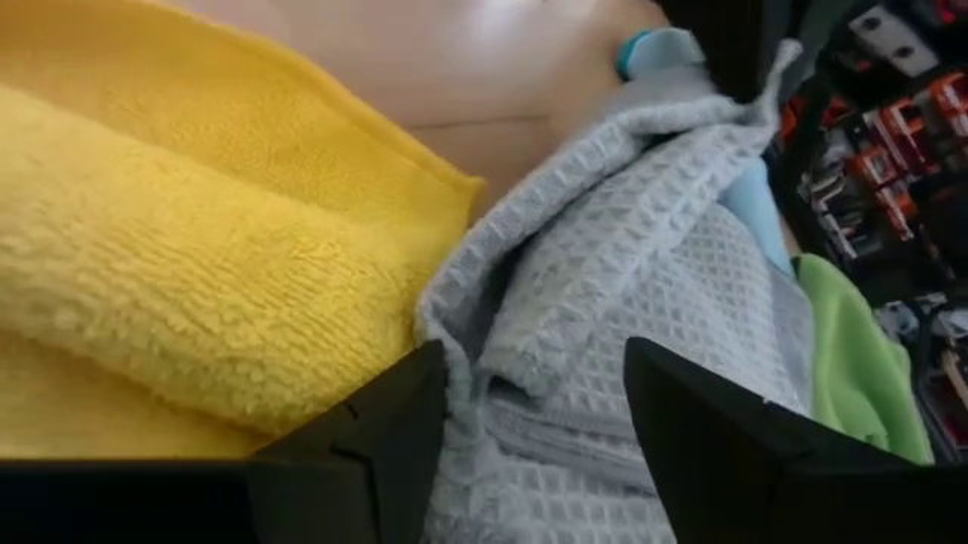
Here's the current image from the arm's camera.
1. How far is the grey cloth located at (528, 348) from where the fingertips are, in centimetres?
Roughly 0.4 centimetres
